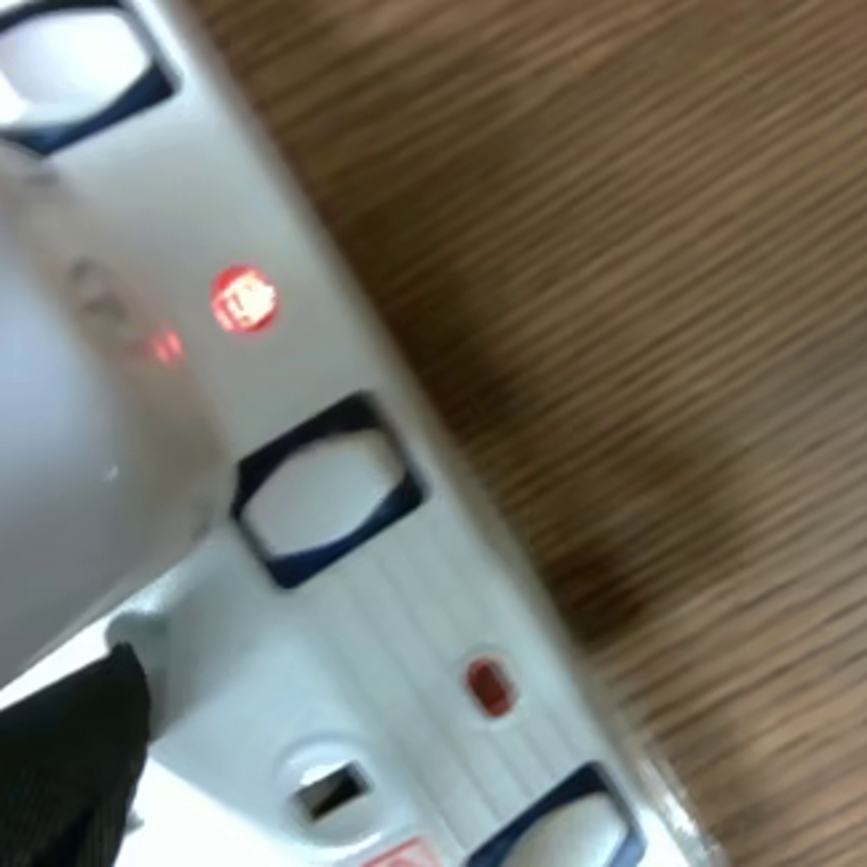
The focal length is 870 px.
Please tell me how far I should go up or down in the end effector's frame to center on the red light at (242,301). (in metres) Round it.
Up 0.04 metres
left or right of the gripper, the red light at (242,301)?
Left
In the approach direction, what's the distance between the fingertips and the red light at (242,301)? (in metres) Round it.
0.02 metres
